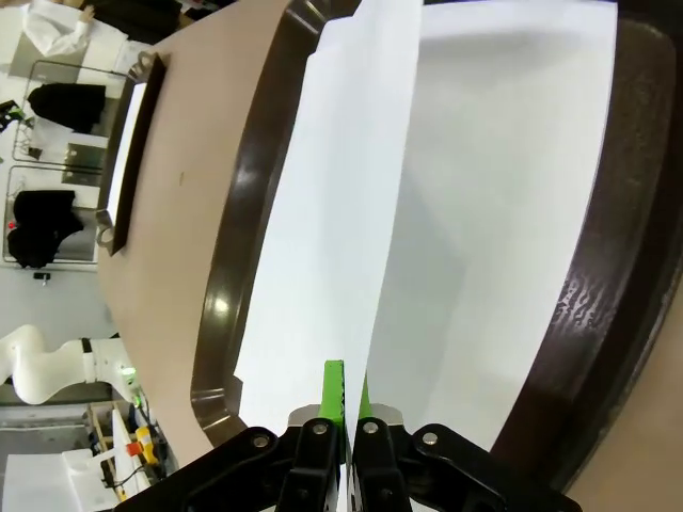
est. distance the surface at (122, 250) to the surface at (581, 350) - 76.8 centimetres
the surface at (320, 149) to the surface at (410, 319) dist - 13.0 centimetres
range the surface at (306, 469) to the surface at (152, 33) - 236.0 centimetres
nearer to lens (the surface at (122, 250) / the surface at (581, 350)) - the surface at (581, 350)
